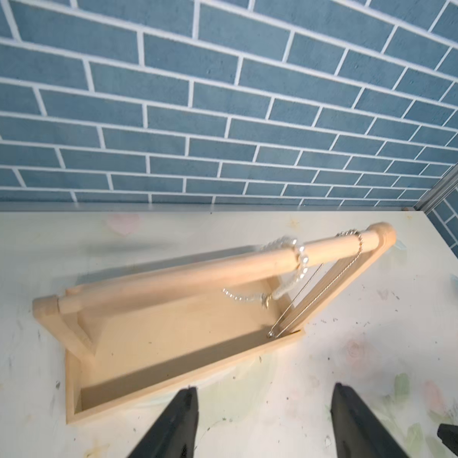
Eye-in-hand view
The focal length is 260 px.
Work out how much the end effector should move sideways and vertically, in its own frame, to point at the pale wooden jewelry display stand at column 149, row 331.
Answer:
Left 16.1 centimetres, then down 17.4 centimetres
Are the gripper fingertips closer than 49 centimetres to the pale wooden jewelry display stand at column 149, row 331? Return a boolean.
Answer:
True
